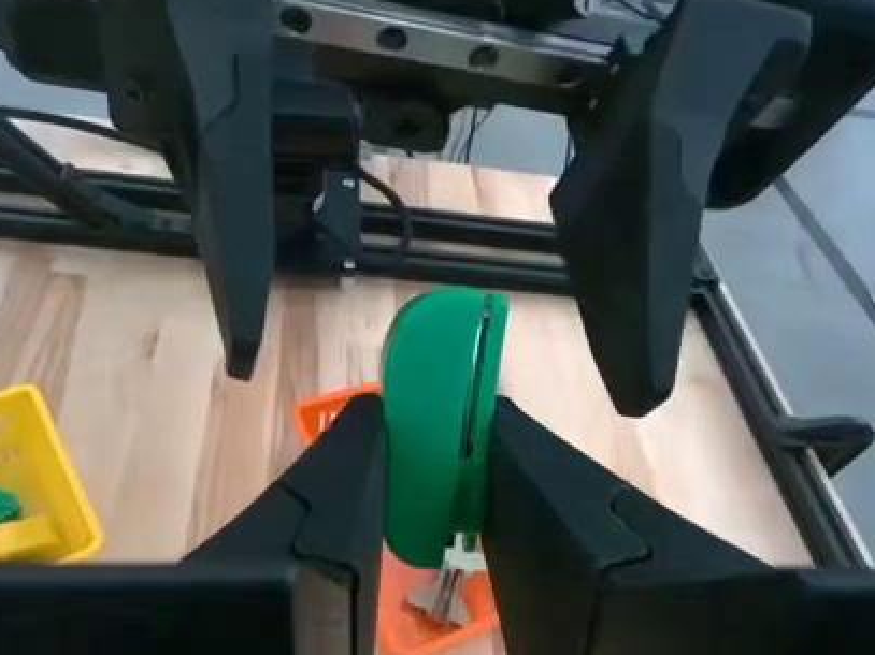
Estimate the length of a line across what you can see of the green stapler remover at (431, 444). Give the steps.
True span ≈ 3.9 cm
Endpoints: (417, 565), (451, 288)
Span in the image = √((451 − 417)² + (565 − 288)²) = 279 px
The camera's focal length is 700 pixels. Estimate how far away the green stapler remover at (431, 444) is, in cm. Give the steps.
Depth = focal length × true span / span in the image = 700 × 3.9 / 279 = 9.8 cm
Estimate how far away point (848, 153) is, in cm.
282.5
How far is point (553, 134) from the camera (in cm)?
255.5
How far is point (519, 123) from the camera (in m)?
2.577
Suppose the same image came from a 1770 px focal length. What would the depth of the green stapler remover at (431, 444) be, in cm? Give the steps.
Depth = focal length × true span / span in the image = 1770 × 3.9 / 279 = 24.7 cm
